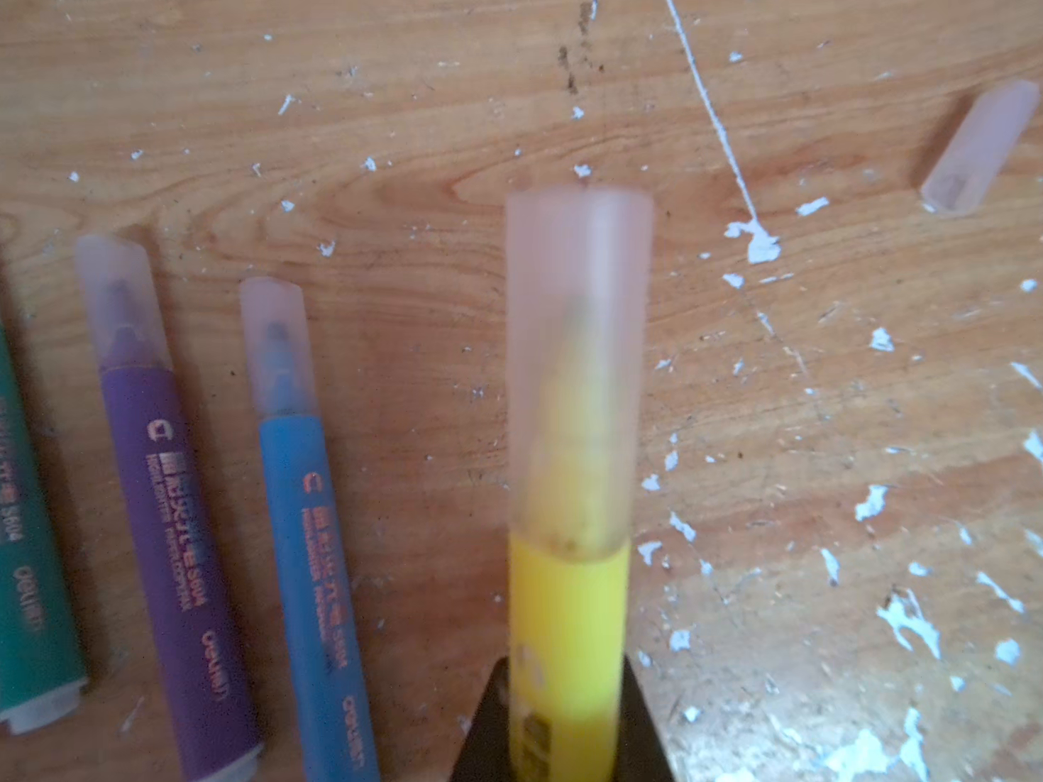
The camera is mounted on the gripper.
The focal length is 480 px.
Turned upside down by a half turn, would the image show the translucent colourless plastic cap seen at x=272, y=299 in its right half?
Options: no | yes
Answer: yes
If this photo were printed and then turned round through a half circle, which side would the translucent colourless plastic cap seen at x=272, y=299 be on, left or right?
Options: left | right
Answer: right
